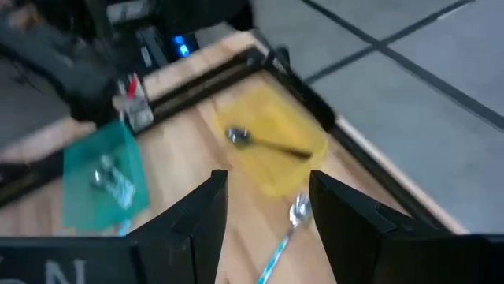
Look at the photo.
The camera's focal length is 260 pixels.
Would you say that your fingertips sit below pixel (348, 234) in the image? no
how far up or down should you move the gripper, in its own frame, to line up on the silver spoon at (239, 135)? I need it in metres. down by 0.107 meters
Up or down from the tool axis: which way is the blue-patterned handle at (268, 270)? down
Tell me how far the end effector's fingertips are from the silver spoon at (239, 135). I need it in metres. 0.383 meters
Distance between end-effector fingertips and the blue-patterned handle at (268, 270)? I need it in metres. 0.306 meters
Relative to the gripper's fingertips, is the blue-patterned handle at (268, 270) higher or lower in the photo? lower
